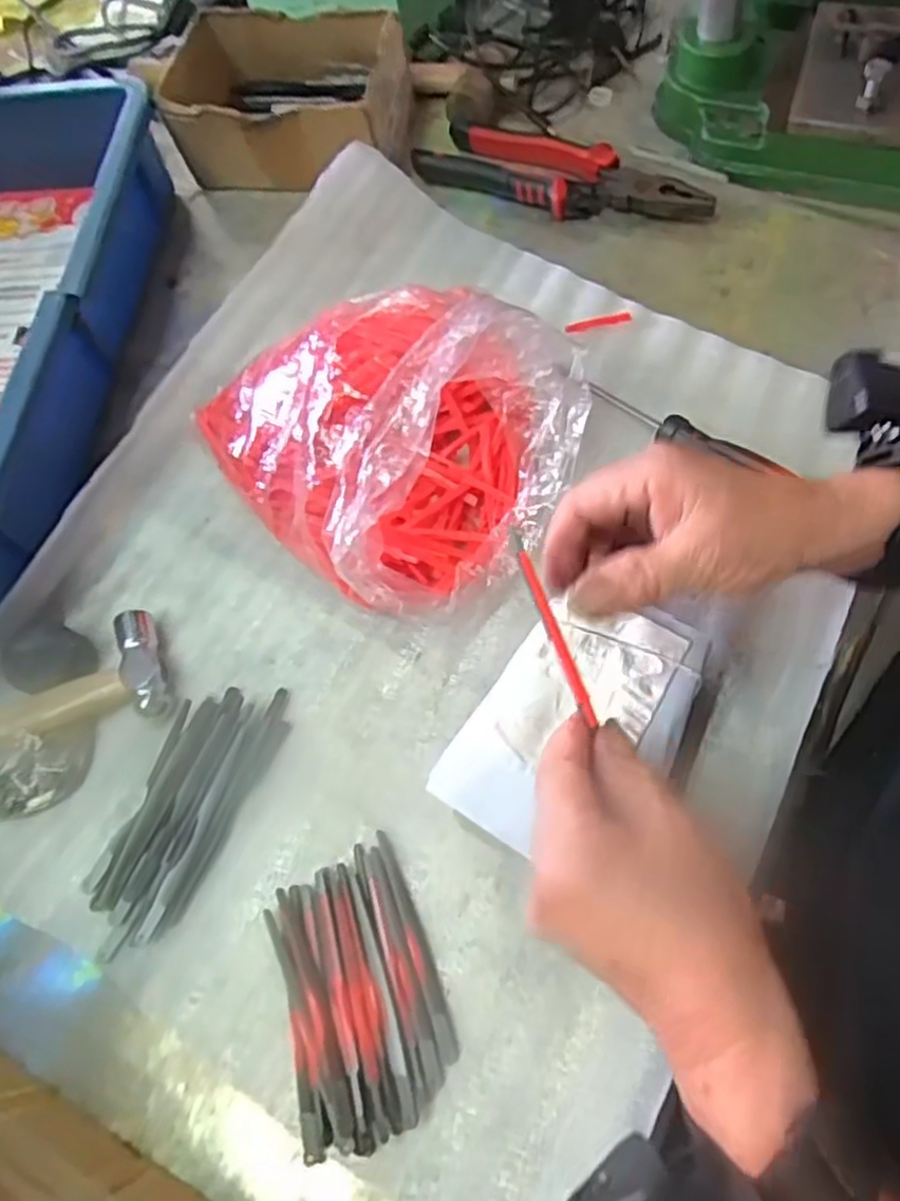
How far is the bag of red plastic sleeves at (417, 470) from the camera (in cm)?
41.5
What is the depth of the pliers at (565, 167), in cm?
55.7
